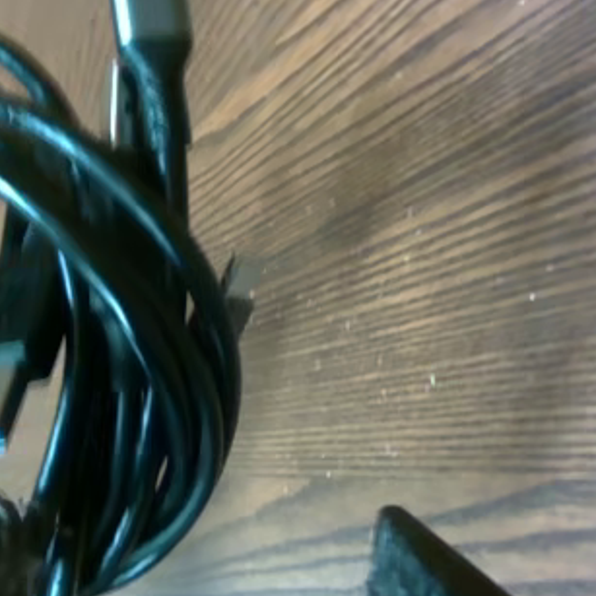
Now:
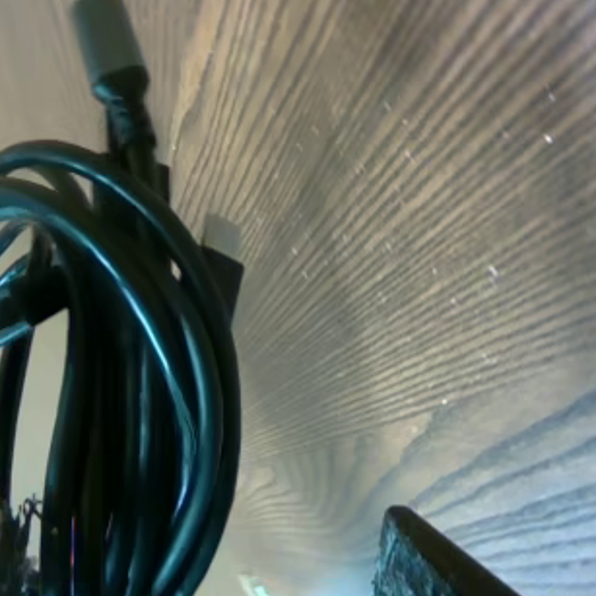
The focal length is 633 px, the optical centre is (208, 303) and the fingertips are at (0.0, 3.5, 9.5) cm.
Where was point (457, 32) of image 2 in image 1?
[500, 185]
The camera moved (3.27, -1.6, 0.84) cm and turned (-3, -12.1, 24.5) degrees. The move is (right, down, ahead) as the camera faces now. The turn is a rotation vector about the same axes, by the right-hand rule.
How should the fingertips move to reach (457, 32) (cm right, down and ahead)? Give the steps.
Match in image 1: (500, 185)
Lens distortion: small
Corrected for the turn = (500, 185) rotated by (3, 12.1, -24.5) degrees = (587, -23)
Disparity in x = 587 - 457 = 130 px
Pixels from centre = 587 - 208 = 379 px
Depth = (focal length * move right - pixels from centre * move ahead) / disparity = (633 * 3.27 - 379 * 0.84) / 130 = (2069.91 - 318.36) / 130 = 1751.55 / 130 = 13.5 cm
Right of the camera = (x - centre x) * depth / focal length = (457 - 208) * 13.5 / 633 = 5.3 cm
Down from the camera = (y - centre y) * depth / focal length = (32 - 303) * 13.5 / 633 = -5.8 cm
Offset = (right, down, depth) - fingertips = (5.3, -5.8, 13.5) - (0.0, 3.5, 9.5) = (5.3, -9.3, 4.0) cm
Is that point where the fingertips would close? no
